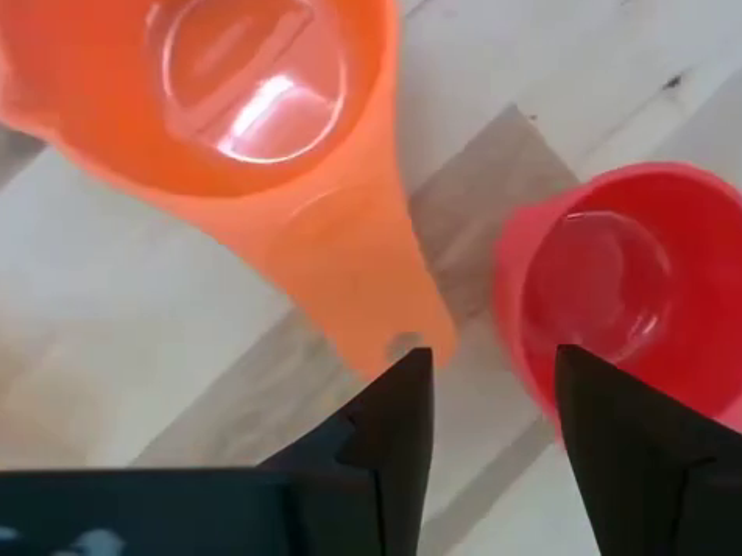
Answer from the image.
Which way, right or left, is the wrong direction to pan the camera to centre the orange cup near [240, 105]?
Right.
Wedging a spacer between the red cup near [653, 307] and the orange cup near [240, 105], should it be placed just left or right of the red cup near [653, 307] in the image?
Left.
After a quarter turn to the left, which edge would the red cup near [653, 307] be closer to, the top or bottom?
Top.
